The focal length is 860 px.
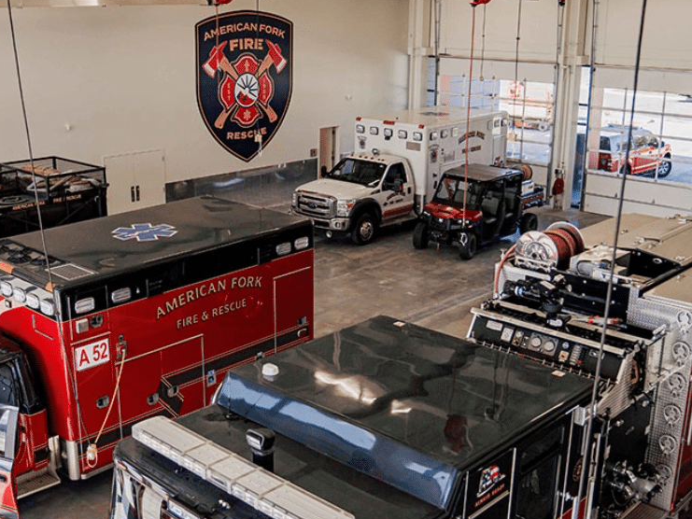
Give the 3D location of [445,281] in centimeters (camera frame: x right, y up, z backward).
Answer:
(187, -41, -1654)

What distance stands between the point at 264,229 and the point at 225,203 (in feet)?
4.62

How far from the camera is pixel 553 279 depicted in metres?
8.21

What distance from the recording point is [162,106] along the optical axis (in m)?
19.5

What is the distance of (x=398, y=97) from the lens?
25761 millimetres

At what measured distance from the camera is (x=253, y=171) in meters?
21.8

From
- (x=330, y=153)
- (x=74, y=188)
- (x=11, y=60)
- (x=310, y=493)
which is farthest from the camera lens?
(x=330, y=153)

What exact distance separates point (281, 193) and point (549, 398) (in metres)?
17.2

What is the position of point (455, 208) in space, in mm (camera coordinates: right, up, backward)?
(2275, 1074, -18380)

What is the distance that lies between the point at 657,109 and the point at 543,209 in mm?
3637

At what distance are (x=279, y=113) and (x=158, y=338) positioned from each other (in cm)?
1374

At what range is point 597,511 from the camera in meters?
6.93

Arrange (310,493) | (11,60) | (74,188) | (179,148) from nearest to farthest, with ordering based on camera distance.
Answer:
(310,493), (74,188), (11,60), (179,148)

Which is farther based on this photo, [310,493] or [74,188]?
[74,188]

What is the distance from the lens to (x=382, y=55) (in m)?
24.7

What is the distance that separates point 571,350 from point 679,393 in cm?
105

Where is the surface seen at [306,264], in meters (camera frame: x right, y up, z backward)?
(-0.49, -0.06, -10.53)

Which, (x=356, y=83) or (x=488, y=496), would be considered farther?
(x=356, y=83)

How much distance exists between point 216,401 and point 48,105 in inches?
521

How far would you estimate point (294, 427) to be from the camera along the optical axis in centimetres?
559

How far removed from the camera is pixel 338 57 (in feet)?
76.0

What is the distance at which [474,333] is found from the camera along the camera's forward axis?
26.2ft

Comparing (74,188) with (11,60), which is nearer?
(74,188)
